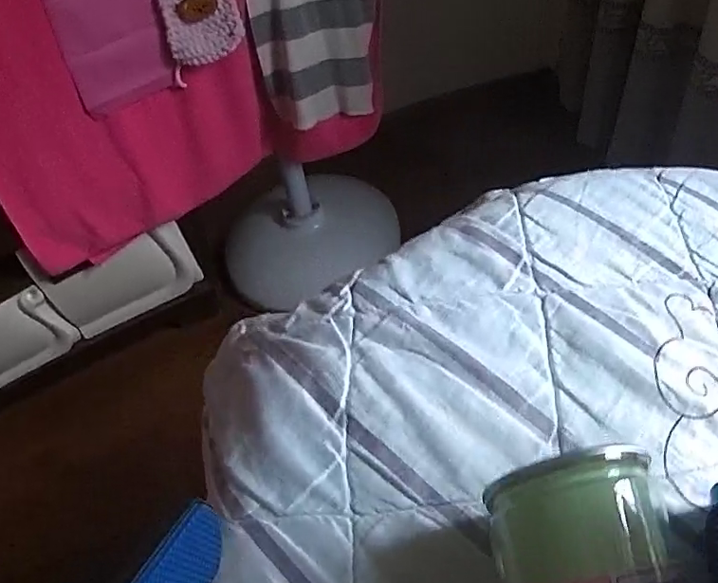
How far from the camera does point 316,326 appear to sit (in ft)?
1.015

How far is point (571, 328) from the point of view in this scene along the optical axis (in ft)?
0.916

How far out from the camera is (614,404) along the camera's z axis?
9.88 inches

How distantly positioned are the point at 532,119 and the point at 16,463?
145.6 centimetres

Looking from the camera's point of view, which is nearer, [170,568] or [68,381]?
[170,568]

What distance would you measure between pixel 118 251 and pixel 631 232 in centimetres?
90.1

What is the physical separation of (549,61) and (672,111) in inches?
19.72

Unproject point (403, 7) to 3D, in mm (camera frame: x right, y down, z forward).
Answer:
(78, -631, 1185)

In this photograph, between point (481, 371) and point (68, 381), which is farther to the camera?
point (68, 381)

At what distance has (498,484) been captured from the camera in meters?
0.194

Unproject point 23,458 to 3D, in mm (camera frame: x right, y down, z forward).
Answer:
(-753, 342, 1092)

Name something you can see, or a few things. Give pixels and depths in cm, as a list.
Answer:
- quilted white cloth (565, 296): 29.2 cm

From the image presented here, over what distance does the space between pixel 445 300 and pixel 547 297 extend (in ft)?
0.177

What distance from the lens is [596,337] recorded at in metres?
0.274

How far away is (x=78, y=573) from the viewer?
938 mm

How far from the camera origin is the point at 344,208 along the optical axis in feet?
4.002

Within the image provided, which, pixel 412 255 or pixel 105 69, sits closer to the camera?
pixel 412 255

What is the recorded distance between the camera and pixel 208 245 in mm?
1299
